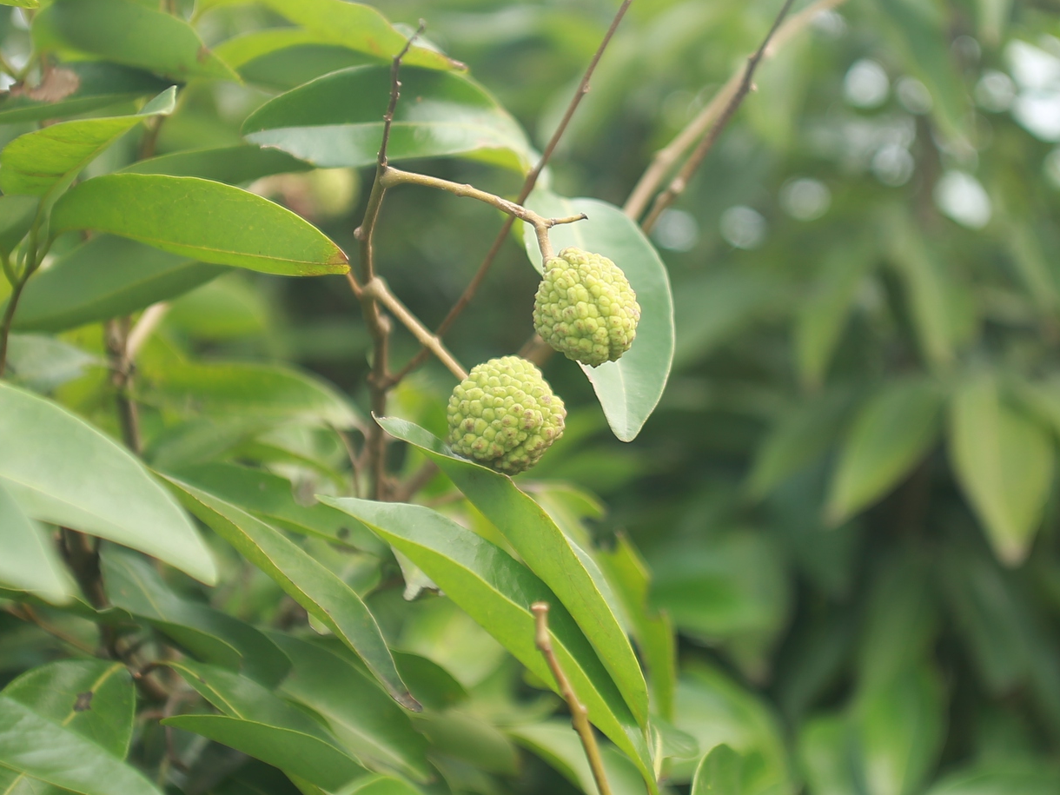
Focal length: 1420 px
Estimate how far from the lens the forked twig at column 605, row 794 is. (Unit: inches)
11.7 inches
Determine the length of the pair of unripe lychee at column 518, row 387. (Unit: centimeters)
5.8 centimeters
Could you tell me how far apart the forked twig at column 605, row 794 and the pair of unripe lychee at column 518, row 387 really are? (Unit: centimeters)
9.6 centimeters
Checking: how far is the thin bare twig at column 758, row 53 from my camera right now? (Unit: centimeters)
37.7 centimeters
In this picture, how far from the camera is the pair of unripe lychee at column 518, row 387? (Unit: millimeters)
343 millimeters
